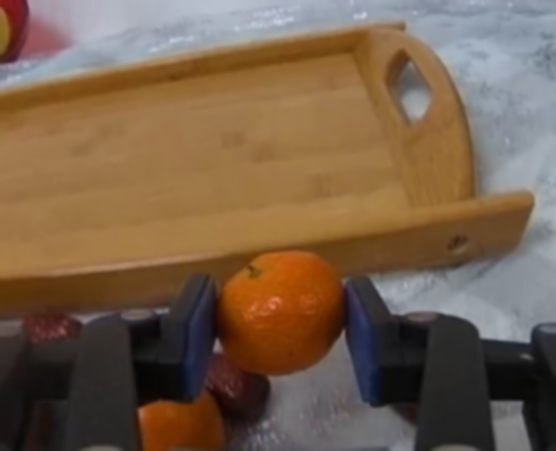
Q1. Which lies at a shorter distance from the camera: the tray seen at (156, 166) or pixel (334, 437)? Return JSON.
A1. {"estimate": "pixel (334, 437)"}

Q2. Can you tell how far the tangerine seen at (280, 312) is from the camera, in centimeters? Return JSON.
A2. {"estimate_cm": 13}

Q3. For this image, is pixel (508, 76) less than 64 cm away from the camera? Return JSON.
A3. {"estimate": true}

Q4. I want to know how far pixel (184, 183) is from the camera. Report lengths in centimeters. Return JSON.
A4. {"estimate_cm": 31}

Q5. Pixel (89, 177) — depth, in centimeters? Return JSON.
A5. {"estimate_cm": 34}

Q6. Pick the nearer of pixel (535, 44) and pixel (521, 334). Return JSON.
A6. {"estimate": "pixel (521, 334)"}

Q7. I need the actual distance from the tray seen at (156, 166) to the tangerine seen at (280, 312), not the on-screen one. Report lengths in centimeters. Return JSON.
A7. {"estimate_cm": 22}

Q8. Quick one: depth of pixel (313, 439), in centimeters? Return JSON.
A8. {"estimate_cm": 19}

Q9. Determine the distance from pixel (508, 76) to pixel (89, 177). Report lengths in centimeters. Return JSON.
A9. {"estimate_cm": 28}

